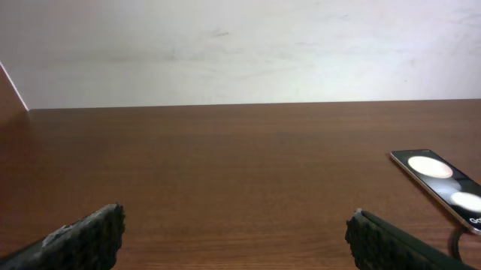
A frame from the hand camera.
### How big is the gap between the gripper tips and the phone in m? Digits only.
0.372

